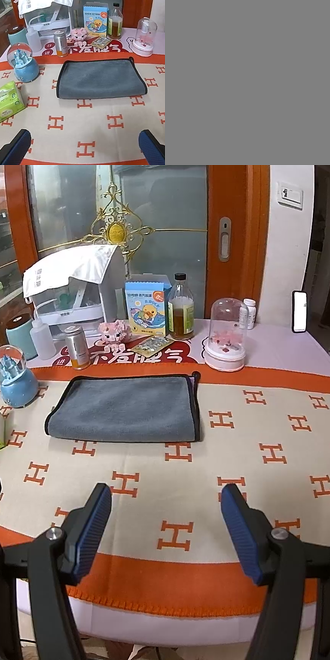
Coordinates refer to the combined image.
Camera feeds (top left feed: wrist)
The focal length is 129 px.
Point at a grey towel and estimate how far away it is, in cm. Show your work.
Pixel: (101, 79)
Endpoints: (57, 81), (140, 76)
Size in pixels = √((140 − 57)² + (81 − 76)²) = 83 px
Physical size ≈ 29.4 cm
Distance = focal length × physical size / size in pixels = 129 × 29.4 / 83 = 45.7 cm
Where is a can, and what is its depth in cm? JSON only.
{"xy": [60, 46], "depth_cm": 51.1}
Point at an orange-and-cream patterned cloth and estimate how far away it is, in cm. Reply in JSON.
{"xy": [97, 124], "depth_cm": 35.8}
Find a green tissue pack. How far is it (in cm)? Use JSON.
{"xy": [3, 103], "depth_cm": 34.4}
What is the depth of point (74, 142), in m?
0.329
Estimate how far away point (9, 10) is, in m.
0.668
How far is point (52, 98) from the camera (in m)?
0.419
